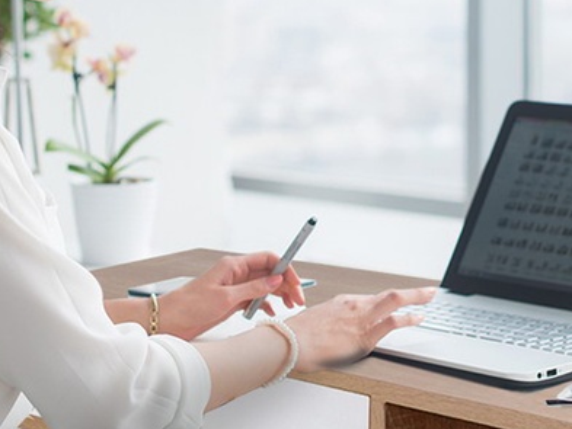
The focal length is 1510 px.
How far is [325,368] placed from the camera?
1495 mm

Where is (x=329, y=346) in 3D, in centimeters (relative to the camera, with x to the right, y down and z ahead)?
(4, 13, 149)

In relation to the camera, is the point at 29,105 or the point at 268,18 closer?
the point at 29,105

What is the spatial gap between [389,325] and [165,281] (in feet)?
1.56

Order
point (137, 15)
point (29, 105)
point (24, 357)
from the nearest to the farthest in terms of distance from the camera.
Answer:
point (24, 357) < point (29, 105) < point (137, 15)

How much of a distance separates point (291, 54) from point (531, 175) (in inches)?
101

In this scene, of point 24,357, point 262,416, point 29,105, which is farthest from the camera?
point 29,105

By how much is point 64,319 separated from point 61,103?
2293mm

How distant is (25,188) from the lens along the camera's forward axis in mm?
1326

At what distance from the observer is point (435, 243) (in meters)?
3.95

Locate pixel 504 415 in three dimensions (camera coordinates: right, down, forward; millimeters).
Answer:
(192, 177, 1326)

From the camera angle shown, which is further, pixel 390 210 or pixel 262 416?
pixel 390 210

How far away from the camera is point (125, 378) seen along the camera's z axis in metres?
1.34

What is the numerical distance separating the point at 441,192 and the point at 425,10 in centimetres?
48

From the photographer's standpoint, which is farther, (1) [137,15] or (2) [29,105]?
(1) [137,15]

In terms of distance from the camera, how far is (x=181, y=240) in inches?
153

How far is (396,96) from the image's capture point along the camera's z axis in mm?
4048

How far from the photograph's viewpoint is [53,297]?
1.29 m

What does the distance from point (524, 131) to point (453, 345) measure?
0.35m

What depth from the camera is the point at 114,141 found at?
366cm

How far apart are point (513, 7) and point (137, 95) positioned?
0.96m

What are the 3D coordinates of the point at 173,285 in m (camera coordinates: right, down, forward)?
(-0.14, 0.09, 1.85)

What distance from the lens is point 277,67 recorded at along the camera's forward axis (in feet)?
14.1
